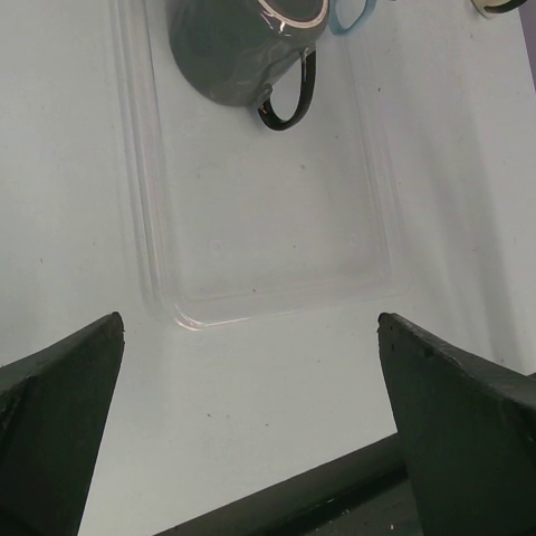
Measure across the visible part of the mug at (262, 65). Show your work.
True size ≈ 10.0 cm
Edge pixels: (179, 65), (315, 65)
Size in pixels = 315 - 179 = 136 px
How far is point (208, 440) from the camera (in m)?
0.298
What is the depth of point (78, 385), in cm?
11.3
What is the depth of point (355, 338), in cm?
39.0
